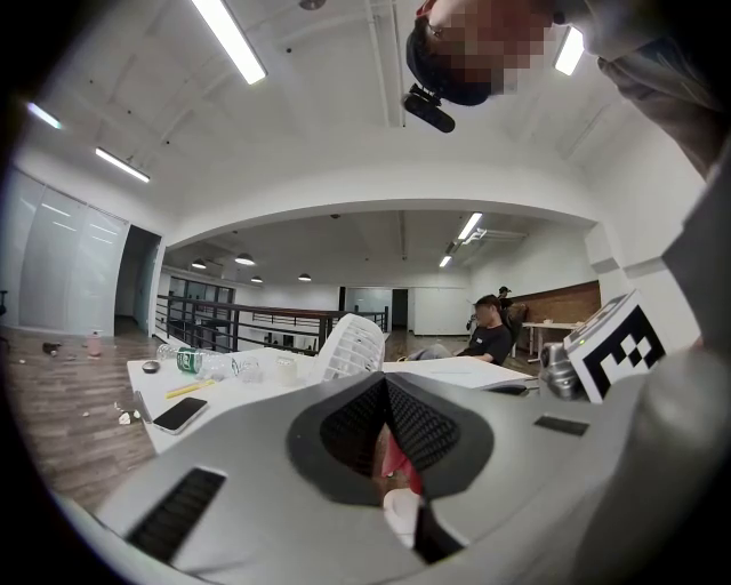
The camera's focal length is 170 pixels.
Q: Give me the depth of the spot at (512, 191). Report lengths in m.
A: about 1.43 m
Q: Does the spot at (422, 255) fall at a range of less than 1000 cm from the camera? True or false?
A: true
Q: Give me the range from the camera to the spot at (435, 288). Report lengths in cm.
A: about 569 cm
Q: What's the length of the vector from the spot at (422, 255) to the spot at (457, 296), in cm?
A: about 187 cm
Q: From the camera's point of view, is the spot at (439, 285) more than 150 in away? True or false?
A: true
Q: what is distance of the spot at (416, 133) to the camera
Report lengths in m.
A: about 1.70 m
